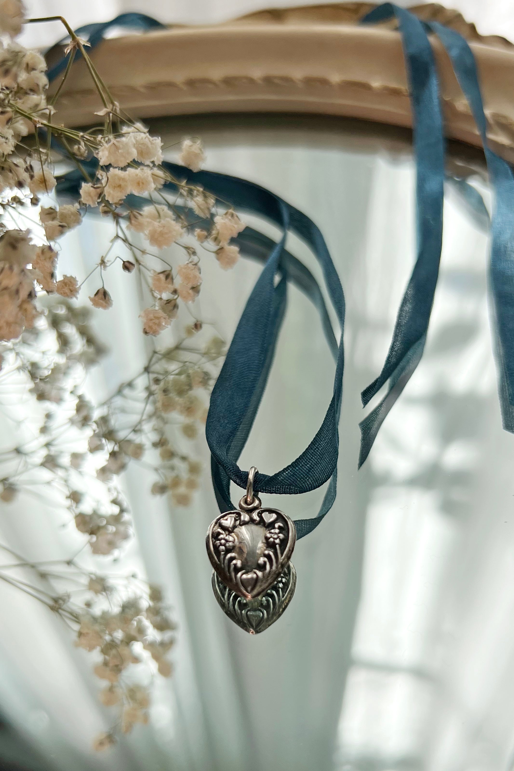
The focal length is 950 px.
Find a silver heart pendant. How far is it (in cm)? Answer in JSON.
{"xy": [250, 545], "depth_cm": 20.5}
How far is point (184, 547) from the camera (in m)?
0.223
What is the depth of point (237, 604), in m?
0.208
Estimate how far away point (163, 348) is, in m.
0.263
